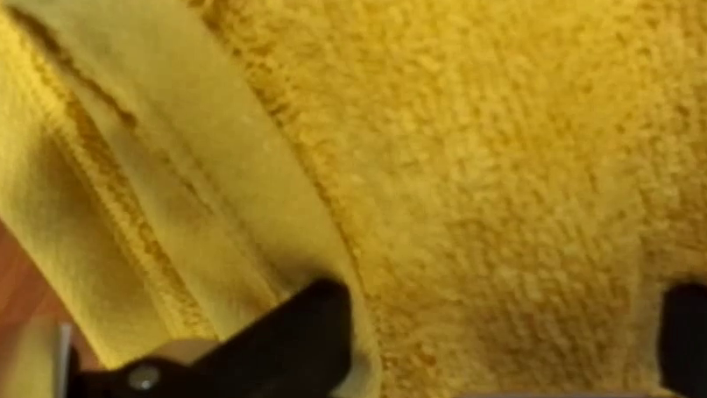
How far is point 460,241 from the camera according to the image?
12.6cm

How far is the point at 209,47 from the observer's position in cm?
12.4

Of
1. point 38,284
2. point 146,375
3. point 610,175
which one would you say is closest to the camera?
point 146,375

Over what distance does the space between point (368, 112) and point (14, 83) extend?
0.07m

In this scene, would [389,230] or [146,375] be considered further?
[389,230]

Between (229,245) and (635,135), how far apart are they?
82mm

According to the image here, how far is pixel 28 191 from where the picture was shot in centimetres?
13.6

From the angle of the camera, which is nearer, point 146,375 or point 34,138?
point 146,375

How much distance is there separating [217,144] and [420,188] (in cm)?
4.1

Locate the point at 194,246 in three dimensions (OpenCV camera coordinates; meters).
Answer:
(-0.034, 0.010, 0.137)

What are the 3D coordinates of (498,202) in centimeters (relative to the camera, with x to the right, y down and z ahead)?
(2.8, 0.1, 12.1)

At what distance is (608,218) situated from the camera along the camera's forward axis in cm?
12.2

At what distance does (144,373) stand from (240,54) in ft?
0.20

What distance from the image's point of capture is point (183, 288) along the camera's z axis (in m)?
0.14

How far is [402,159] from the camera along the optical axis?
0.12 metres

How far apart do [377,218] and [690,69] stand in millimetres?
64

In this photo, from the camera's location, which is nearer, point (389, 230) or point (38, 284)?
point (389, 230)

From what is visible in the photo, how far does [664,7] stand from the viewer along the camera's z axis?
0.361 ft

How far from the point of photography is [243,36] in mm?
124

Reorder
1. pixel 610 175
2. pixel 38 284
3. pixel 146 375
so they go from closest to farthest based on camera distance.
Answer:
pixel 146 375, pixel 610 175, pixel 38 284

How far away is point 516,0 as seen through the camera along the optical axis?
0.375 feet

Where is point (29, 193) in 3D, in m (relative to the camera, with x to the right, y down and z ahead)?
(-0.067, -0.001, 0.136)

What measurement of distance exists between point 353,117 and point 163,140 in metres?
0.04
